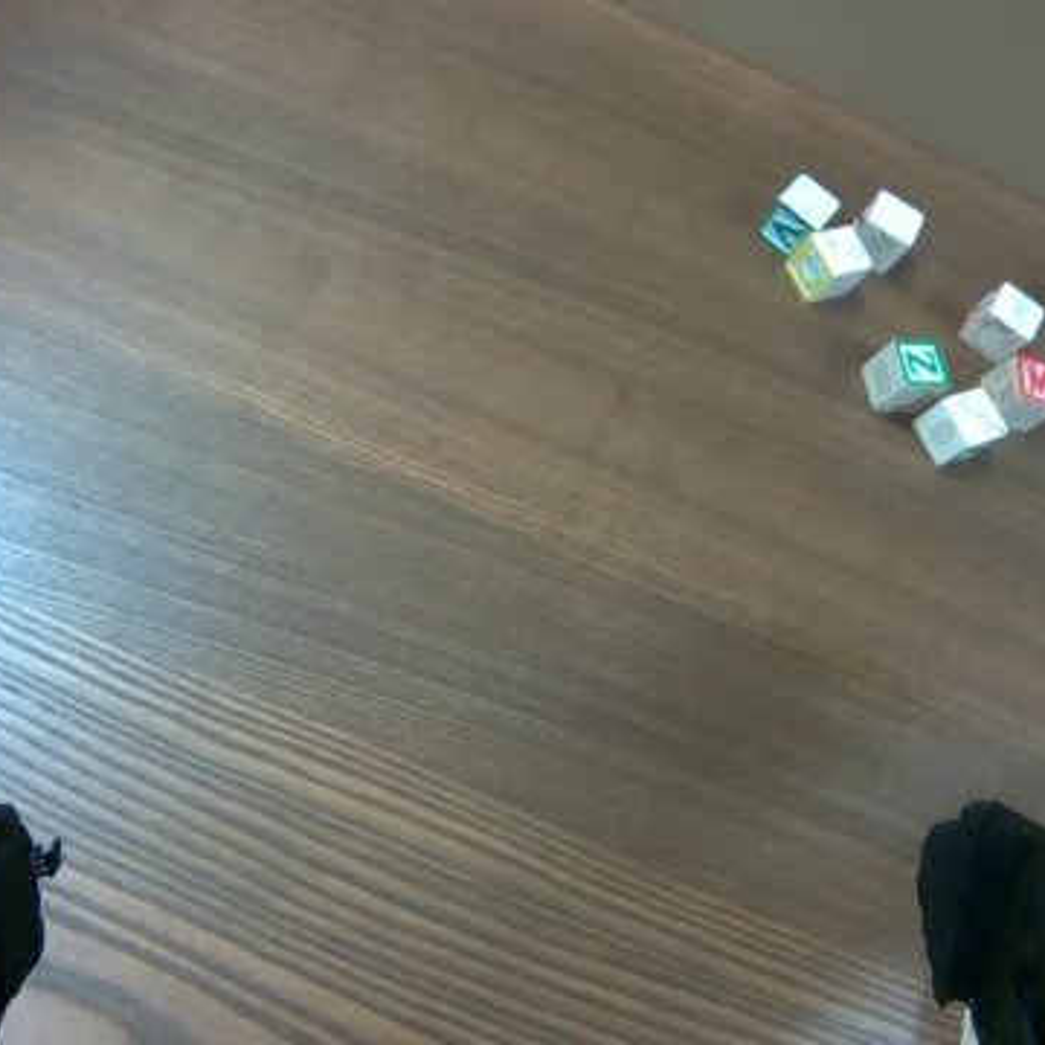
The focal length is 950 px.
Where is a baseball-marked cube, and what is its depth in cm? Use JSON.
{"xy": [805, 204], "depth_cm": 54.3}
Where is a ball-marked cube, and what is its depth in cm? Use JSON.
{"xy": [1000, 332], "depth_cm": 55.3}
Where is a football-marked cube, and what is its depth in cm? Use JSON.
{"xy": [904, 375], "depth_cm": 51.3}
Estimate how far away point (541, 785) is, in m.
0.410
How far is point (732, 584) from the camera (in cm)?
47.0
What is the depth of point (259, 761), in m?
0.387
